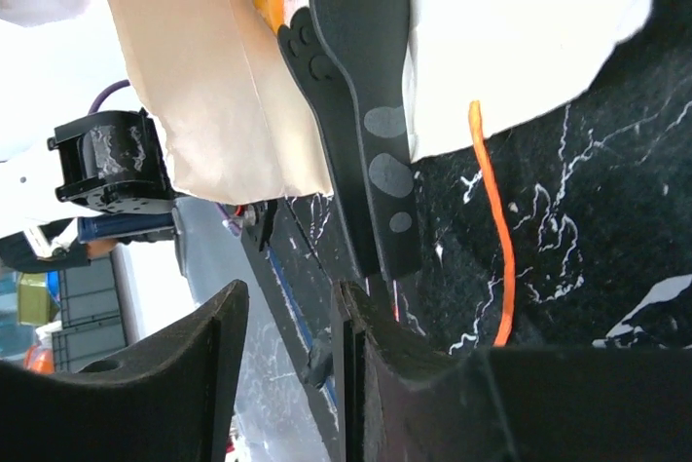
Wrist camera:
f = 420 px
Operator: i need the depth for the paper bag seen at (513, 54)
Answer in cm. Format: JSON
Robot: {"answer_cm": 13.0}
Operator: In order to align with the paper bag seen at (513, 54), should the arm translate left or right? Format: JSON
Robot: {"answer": "right"}
